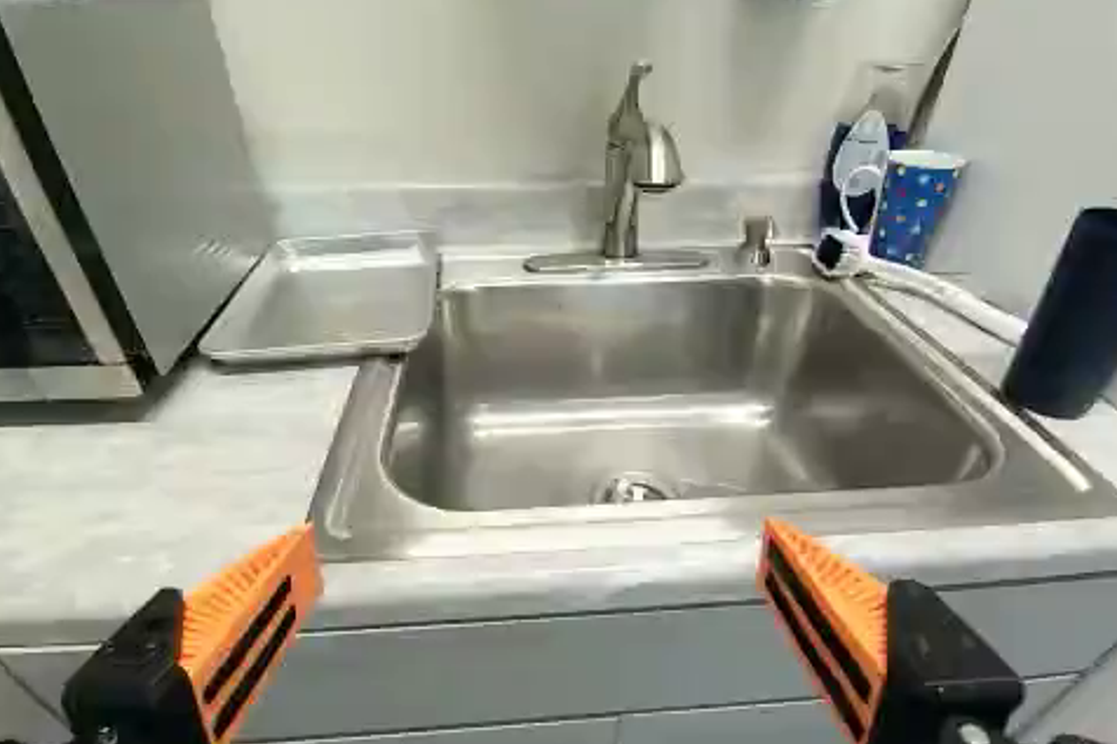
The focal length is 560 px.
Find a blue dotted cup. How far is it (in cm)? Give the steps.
Pixel: (914, 205)
Opposite edges: (882, 197), (943, 213)
Size in pixels = √((943 - 882)² + (213 - 197)²) = 63 px
Physical size ≈ 7.5 cm
Distance = focal length · physical size / size in pixels = 560 · 7.5 / 63 = 66.7 cm
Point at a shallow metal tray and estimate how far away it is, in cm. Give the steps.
Pixel: (325, 299)
Opposite edges: (228, 302), (435, 293)
Size in pixels = √((435 - 228)² + (302 - 293)²) = 207 px
Physical size ≈ 23.7 cm
Distance = focal length · physical size / size in pixels = 560 · 23.7 / 207 = 64.1 cm
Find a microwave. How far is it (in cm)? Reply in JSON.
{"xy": [90, 174], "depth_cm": 41.8}
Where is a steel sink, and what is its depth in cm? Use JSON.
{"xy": [688, 400], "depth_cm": 82.9}
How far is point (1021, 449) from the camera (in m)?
0.471
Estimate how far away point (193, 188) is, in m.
0.579
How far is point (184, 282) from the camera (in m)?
0.552
